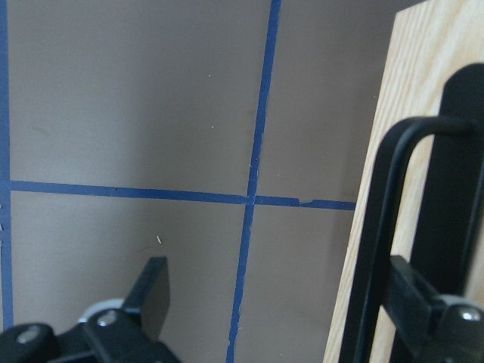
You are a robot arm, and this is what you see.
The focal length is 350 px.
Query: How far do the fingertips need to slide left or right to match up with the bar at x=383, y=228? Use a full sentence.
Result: The lateral shift required before the jaws line up with the bar at x=383, y=228 is 3.8cm right.
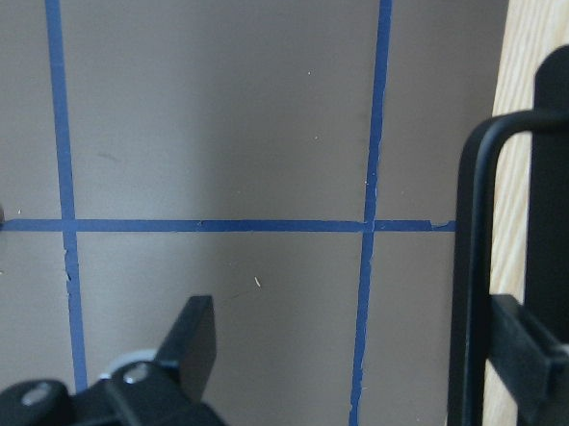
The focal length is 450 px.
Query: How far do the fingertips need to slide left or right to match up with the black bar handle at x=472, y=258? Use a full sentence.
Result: The lateral shift required before the jaws line up with the black bar handle at x=472, y=258 is 3.6cm right.
